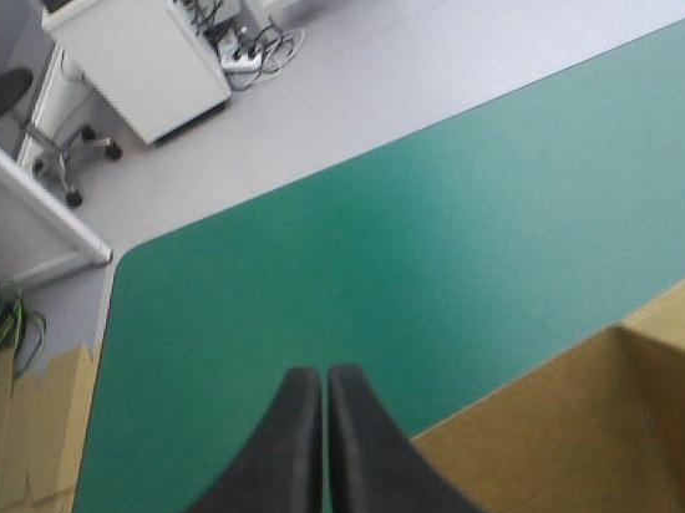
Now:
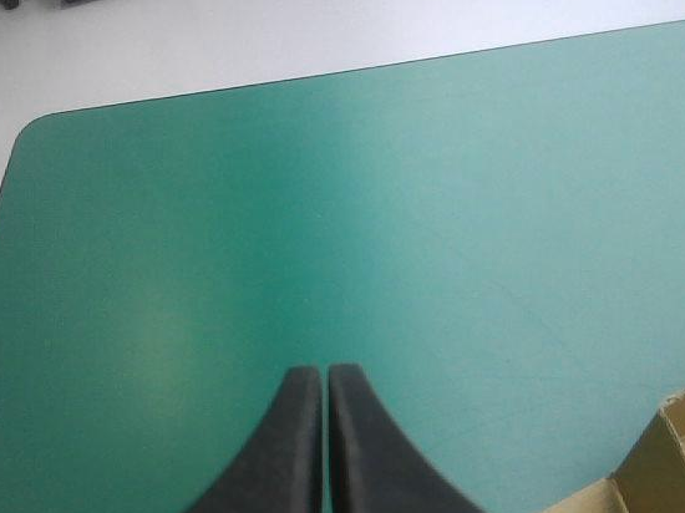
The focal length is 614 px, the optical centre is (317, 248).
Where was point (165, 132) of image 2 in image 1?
[227, 238]
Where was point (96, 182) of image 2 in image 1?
[180, 291]
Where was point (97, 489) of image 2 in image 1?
out of view
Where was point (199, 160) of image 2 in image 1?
[256, 255]
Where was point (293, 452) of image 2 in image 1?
on the gripper
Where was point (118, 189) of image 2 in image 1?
[197, 293]
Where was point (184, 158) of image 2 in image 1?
[245, 256]
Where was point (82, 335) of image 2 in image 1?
[182, 419]
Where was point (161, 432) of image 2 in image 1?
hidden
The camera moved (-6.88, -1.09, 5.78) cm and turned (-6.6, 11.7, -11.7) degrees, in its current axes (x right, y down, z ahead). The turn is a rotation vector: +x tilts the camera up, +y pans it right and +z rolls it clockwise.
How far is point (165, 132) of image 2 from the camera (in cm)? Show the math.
In image 1: (227, 238)
Lens distortion: small
Corrected for the turn = (227, 238) rotated by (6.6, -11.7, 11.7) degrees = (104, 132)
Parallax in x = 104 − 165 = -61 px
Pixels from centre = 104 − 317 = -213 px
Depth = (focal length × move right − pixels from centre × move ahead) ÷ parallax = (614 × (-6.88) − (-213) × 5.78) ÷ (-61) = (-4224.32 − (-1231.14)) ÷ (-61) = -2993.18 ÷ (-61) = 49.1 cm
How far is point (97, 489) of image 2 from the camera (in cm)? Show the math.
In image 1: out of view, so can't triangulate
Depth by eye ≈ 34.4 cm
